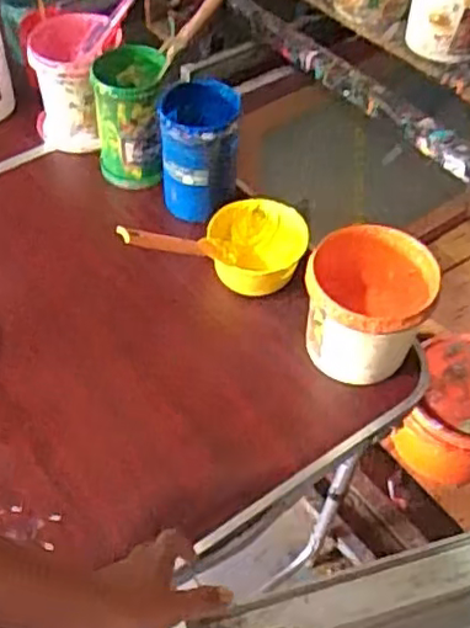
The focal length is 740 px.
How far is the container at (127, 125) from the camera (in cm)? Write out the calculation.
Edges: (128, 43), (124, 189)
Real span: about 18.8 cm
Apparent span = sqrt((128 - 124)^2 + (189 - 43)^2) = 146 px
Depth = focal length * real span / apparent span = 740 * 18.8 / 146 = 95.3 cm
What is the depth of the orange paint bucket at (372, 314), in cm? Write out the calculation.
Edges: (371, 223), (371, 385)
Real span: about 17.0 cm
Apparent span = 385 - 223 = 162 px
Depth = focal length * real span / apparent span = 740 * 17.0 / 162 = 77.7 cm
